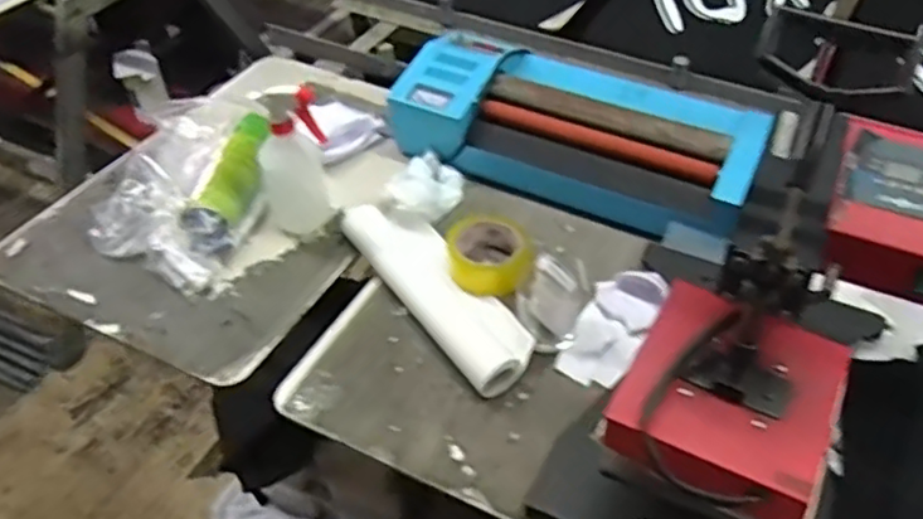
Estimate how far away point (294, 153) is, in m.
0.908
